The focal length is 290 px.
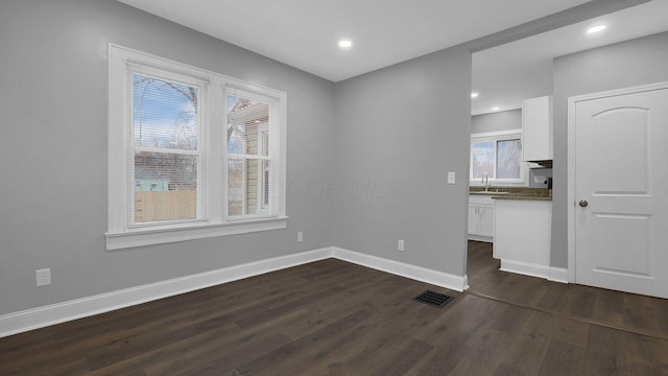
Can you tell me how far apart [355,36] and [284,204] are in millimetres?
2211

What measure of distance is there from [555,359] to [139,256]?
3.41 meters

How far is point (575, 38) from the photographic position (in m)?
3.03

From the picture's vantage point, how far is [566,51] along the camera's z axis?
132 inches

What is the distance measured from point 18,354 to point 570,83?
18.4 ft

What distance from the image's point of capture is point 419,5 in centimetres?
254

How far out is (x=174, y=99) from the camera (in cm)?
295

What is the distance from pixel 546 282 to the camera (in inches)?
136

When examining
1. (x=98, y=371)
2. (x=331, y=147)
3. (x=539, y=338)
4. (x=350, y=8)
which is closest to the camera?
(x=98, y=371)

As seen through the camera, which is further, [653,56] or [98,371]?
[653,56]

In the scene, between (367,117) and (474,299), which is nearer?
(474,299)

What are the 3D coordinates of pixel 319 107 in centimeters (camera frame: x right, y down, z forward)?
(-21, -122, 434)

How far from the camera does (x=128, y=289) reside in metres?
2.63

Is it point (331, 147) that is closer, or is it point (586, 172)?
point (586, 172)

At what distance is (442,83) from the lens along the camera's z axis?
3371 millimetres

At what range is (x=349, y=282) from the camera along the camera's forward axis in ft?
11.1

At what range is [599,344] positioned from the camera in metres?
2.10

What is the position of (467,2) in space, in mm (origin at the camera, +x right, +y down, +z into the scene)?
(1143, -1591, 2479)

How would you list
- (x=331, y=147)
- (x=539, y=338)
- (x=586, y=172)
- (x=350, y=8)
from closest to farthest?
(x=539, y=338) → (x=350, y=8) → (x=586, y=172) → (x=331, y=147)

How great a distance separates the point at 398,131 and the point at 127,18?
305 cm

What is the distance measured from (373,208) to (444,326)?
76.0 inches

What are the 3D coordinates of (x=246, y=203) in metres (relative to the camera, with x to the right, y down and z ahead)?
(-1.09, 0.19, 3.61)

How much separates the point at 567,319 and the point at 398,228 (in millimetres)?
1848
